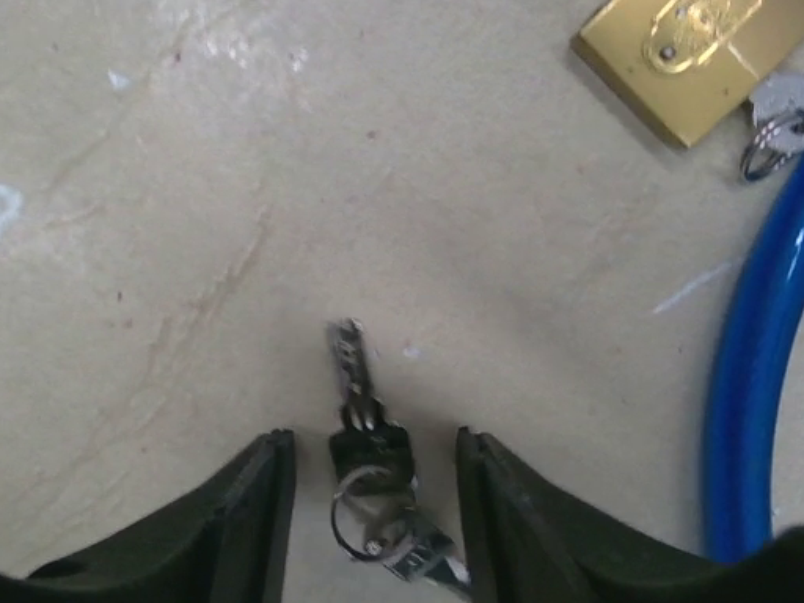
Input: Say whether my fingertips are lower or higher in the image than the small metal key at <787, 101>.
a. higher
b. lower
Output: b.
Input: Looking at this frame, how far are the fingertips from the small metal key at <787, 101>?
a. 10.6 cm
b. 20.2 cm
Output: a.
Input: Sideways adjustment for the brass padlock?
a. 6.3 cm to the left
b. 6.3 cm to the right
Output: b.
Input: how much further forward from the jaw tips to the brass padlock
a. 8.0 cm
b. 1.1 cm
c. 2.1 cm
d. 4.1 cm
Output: d.
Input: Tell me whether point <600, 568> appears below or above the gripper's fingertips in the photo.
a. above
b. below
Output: b.
